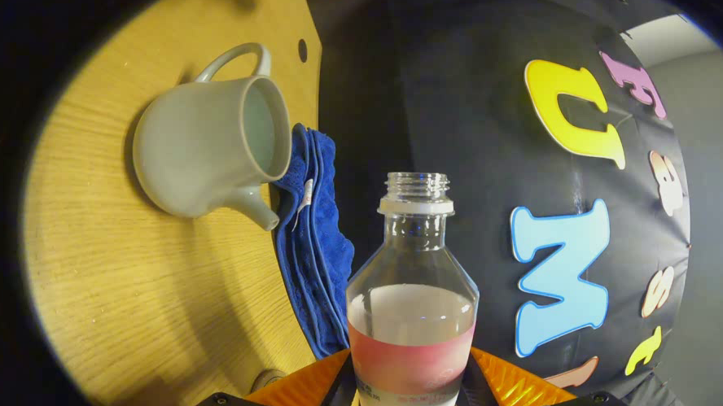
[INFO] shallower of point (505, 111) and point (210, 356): Point (210, 356).
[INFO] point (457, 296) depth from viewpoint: 8.2 cm.
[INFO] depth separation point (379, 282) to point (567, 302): 32.1 cm.
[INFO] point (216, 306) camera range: 13.8 cm.
